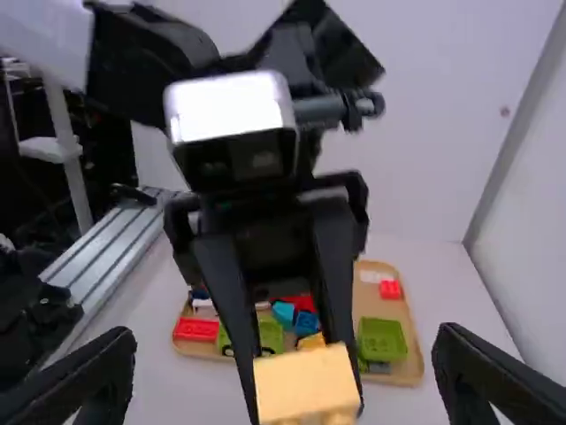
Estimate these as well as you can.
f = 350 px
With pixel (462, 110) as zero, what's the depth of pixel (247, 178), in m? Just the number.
-0.533

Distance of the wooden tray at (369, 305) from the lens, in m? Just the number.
0.612

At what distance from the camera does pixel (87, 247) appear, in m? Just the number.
0.637

